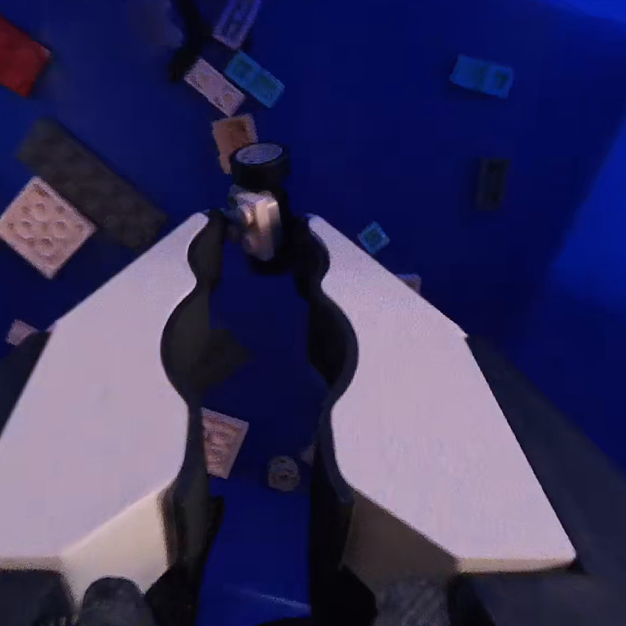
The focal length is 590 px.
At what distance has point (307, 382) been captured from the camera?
0.213m

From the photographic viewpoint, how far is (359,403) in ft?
0.280

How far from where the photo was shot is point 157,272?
10.7cm

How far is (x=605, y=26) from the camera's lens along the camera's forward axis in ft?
0.561

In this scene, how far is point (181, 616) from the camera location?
0.170 metres

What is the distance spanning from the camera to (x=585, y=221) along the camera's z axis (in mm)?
191

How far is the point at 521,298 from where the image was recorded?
205mm

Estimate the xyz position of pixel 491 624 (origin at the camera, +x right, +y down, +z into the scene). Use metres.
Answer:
(0.017, 0.031, 0.063)

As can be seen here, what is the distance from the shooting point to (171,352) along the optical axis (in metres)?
0.095

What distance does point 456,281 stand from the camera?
201 mm
